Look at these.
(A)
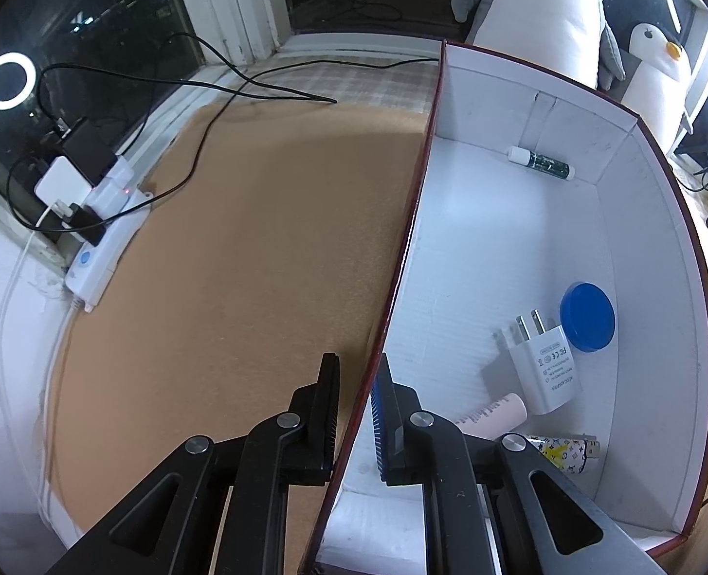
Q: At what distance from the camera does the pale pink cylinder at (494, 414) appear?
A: About 0.144 m.
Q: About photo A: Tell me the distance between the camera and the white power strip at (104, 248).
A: That's 0.210 m.
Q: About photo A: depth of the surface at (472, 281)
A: It's roughly 0.195 m from the lens.
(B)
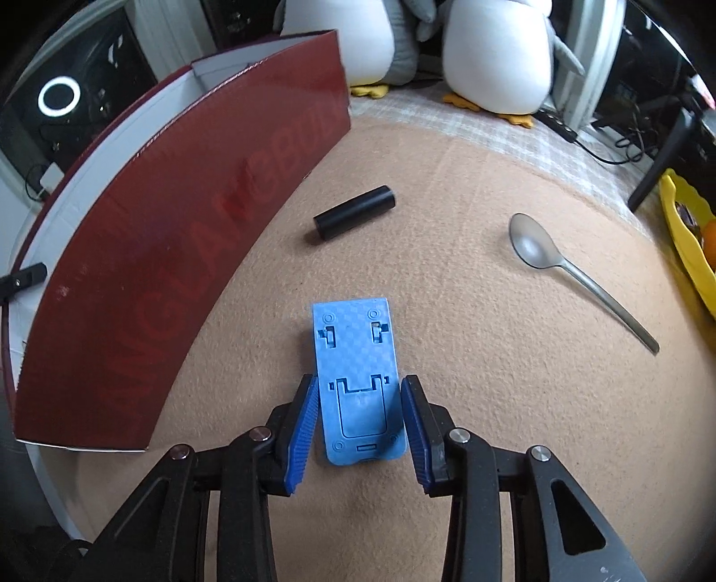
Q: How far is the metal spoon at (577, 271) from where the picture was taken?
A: It's about 0.141 m away.
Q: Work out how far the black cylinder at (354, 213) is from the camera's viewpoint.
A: About 0.163 m from the camera.
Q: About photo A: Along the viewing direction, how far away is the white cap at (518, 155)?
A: About 0.231 m from the camera.
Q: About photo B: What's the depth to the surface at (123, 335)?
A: It's roughly 0.099 m from the lens.
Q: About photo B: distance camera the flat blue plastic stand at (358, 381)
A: Close to 0.116 m.
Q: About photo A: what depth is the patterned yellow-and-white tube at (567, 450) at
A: Looks like 0.133 m.
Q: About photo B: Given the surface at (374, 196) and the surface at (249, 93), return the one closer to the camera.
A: The surface at (249, 93) sits closer.
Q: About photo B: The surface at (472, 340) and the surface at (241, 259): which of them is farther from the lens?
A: Looks like the surface at (241, 259).
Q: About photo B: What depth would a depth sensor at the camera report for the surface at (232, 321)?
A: Roughly 0.156 m from the viewpoint.
